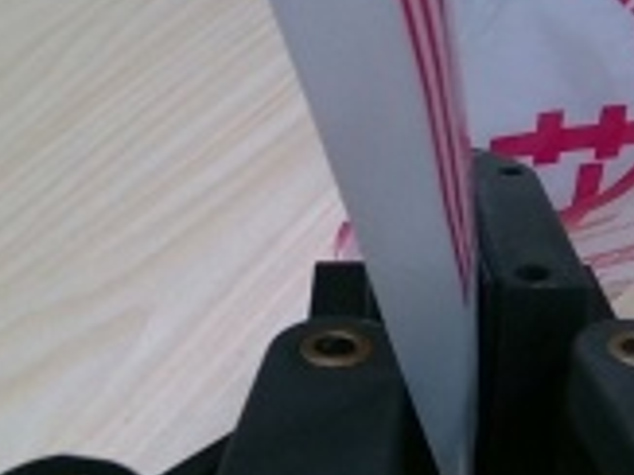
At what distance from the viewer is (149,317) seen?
0.249 m

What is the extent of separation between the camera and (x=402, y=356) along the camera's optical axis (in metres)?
0.071

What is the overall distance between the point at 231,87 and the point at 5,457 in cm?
14.4

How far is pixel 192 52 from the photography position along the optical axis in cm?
32.1

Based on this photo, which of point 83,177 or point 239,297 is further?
point 83,177

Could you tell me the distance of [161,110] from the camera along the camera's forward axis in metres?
0.303

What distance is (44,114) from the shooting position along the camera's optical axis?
0.310m

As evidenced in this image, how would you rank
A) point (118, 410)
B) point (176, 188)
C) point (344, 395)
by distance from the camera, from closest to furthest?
point (344, 395) → point (118, 410) → point (176, 188)

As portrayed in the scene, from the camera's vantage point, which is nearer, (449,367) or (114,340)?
(449,367)

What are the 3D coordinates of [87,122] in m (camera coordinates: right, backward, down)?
(-0.080, -0.304, -0.040)

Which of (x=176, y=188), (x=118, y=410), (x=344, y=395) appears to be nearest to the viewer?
(x=344, y=395)

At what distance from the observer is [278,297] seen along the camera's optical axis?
9.70 inches

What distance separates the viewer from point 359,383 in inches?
2.80

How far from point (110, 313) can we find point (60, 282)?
2.1 cm

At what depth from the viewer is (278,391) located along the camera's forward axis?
0.071m

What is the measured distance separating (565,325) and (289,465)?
32mm

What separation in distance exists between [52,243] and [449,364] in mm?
218

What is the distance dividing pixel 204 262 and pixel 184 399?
4.5 cm

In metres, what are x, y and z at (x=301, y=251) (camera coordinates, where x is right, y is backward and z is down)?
(-0.004, -0.255, 0.004)

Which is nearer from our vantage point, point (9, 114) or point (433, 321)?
point (433, 321)

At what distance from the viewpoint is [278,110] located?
0.294m

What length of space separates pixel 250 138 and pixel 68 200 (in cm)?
6.3

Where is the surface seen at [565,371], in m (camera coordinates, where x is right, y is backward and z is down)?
(0.024, -0.080, 0.013)
